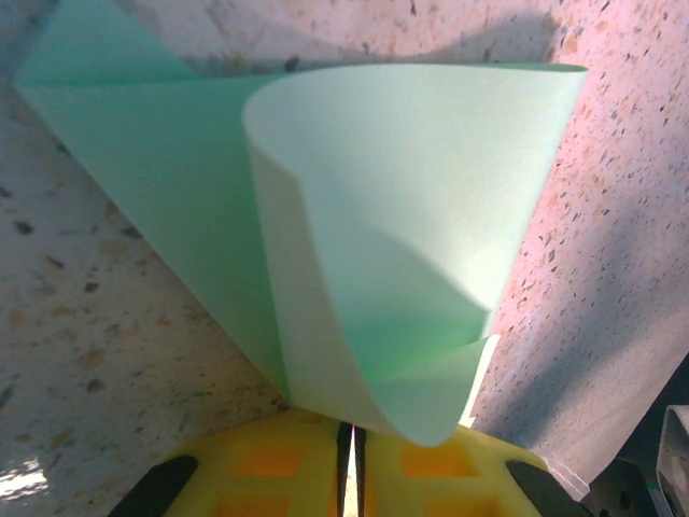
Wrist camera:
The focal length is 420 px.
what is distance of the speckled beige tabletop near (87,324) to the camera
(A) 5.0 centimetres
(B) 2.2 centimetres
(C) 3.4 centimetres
(A) 5.0 centimetres
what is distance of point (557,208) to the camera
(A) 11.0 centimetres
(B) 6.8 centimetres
(A) 11.0 centimetres
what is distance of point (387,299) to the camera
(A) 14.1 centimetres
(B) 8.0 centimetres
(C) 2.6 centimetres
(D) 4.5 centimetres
(B) 8.0 centimetres
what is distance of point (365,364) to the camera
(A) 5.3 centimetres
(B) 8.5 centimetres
(B) 8.5 centimetres
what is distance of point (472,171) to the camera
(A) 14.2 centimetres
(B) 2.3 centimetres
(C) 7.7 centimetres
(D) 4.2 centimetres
(C) 7.7 centimetres
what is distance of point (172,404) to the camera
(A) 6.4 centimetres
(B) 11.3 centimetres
(A) 6.4 centimetres
